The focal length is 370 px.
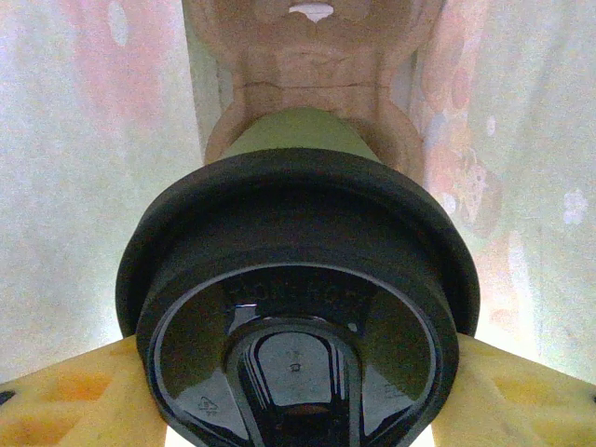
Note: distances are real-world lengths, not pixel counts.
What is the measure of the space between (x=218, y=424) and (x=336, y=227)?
0.055m

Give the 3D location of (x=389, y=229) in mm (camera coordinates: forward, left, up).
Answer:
(75, -19, -1)

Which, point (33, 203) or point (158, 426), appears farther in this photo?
point (33, 203)

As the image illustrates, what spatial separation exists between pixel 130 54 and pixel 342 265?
192 millimetres

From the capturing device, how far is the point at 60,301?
0.269 meters

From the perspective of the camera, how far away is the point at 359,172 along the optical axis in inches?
2.94

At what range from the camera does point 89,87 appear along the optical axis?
205mm

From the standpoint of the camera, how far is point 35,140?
22.1 cm

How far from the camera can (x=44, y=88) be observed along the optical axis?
20.7 centimetres

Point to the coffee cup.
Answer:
(296,135)

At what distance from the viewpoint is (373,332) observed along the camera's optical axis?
0.073 m

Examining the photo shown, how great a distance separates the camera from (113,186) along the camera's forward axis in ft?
0.765

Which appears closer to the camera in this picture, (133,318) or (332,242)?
(332,242)

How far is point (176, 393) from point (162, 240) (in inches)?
1.32

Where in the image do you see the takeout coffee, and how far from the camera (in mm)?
(298,233), 66 mm

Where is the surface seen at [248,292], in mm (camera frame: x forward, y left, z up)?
(71, 9, -13)

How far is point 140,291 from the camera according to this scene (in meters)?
0.087

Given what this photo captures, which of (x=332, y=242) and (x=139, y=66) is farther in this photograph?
(x=139, y=66)

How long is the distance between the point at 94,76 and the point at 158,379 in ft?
0.620
